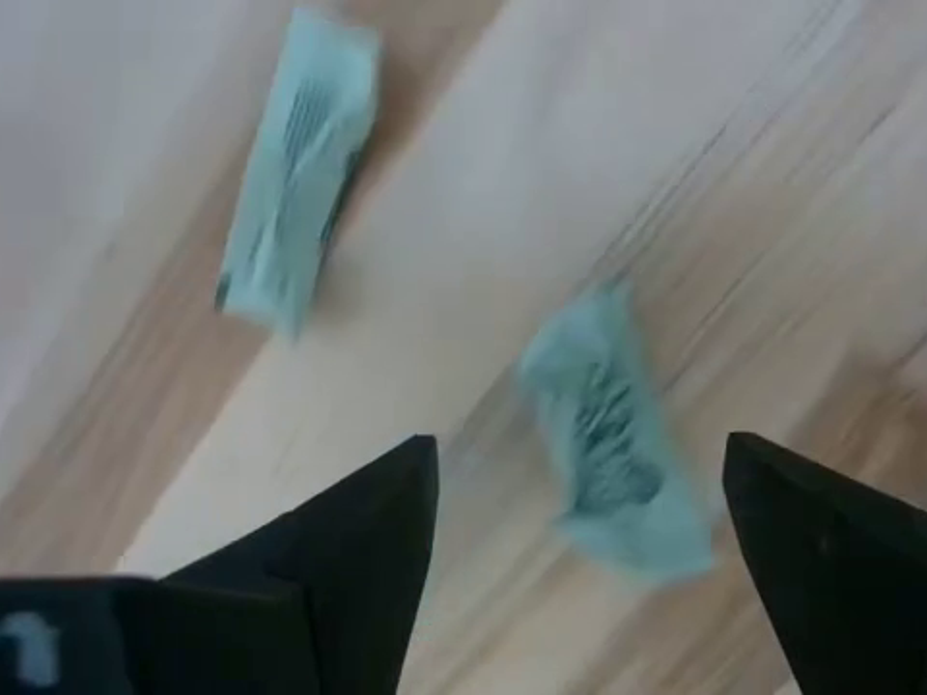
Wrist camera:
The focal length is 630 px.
(1) From fingertips to the pale green packet near (317, 122), what's the distance? Round it. Tell me briefly.
Solution: About 3 in from the pale green packet near (317, 122).
